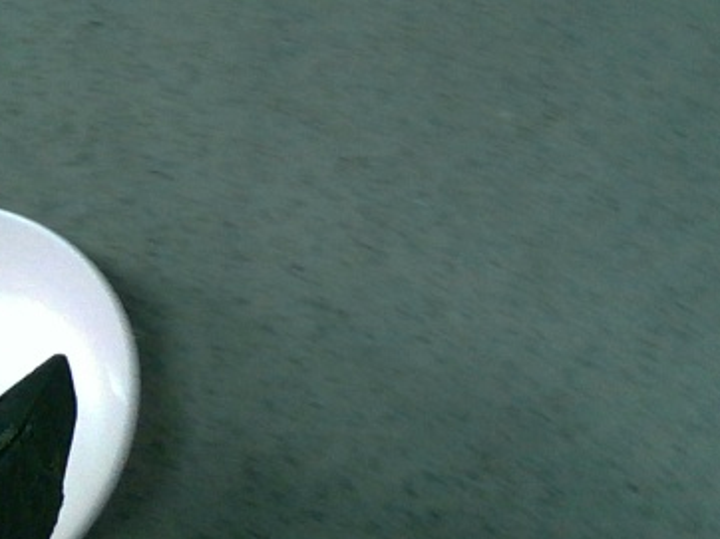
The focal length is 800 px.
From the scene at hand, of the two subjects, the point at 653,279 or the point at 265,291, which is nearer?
the point at 265,291

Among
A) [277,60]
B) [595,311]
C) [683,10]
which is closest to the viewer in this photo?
[595,311]

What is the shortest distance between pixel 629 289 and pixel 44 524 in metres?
0.269

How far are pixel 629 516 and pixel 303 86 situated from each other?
0.671 feet

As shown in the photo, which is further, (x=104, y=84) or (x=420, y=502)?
(x=104, y=84)

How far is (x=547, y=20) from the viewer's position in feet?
1.219

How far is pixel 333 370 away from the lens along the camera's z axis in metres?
0.284

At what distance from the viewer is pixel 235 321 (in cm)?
28.4

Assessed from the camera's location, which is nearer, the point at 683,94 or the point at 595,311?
the point at 595,311

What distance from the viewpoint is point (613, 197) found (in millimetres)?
336

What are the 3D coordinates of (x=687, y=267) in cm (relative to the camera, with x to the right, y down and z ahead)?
(13.2, -0.1, 32.8)

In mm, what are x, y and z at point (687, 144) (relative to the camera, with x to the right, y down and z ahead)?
(146, -56, 356)

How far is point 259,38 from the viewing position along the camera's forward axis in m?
0.337

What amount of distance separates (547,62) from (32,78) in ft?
0.740

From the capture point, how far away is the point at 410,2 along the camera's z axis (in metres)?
0.361

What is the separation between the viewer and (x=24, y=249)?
0.779 feet

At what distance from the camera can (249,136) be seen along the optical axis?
12.45 inches

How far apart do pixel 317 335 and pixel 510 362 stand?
0.072 meters

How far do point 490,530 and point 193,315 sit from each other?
0.124 m

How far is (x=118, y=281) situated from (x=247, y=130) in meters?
0.081

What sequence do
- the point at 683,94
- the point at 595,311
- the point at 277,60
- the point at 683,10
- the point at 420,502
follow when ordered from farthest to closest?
the point at 683,10 > the point at 683,94 > the point at 277,60 > the point at 595,311 > the point at 420,502

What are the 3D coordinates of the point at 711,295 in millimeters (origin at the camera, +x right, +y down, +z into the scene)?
(140, 10, 325)

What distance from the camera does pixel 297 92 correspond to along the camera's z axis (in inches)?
12.96
